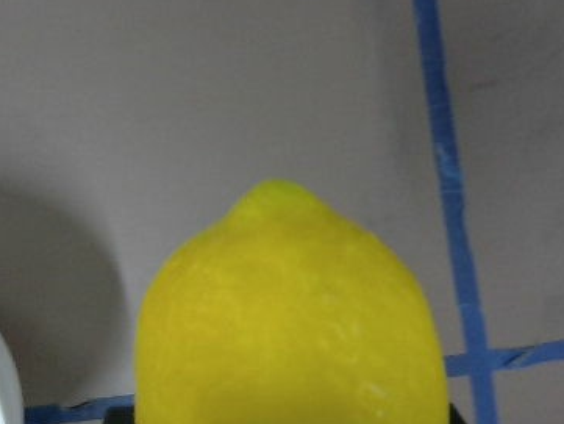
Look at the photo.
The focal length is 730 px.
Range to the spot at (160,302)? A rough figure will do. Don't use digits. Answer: fourteen centimetres
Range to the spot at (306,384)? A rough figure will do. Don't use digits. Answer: thirteen centimetres
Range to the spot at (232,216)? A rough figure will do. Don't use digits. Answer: fifteen centimetres
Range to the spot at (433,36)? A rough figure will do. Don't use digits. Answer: thirty-one centimetres
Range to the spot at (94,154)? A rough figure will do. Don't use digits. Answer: thirty-two centimetres
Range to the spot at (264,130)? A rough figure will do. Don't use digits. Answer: thirty-two centimetres
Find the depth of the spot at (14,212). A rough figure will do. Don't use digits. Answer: thirty-two centimetres
